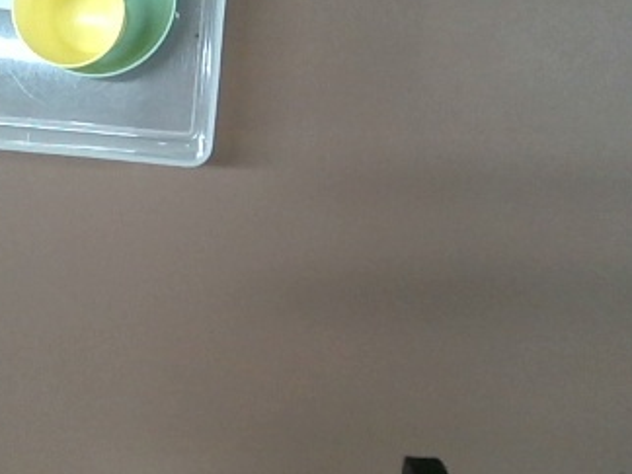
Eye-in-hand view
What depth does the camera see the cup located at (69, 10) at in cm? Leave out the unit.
49.7

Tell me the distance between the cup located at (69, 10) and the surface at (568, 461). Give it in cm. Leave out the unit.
55.9

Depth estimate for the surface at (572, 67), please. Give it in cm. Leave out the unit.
62.9

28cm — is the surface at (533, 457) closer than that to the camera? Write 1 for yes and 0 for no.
0

